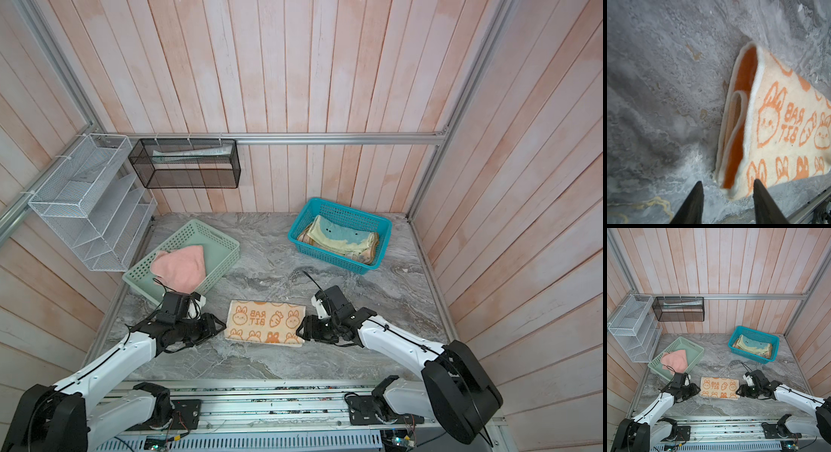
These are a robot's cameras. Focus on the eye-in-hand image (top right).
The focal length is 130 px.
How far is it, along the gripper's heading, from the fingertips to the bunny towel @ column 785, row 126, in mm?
73 mm
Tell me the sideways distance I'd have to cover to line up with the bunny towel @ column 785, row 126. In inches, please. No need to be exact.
3 in to the right
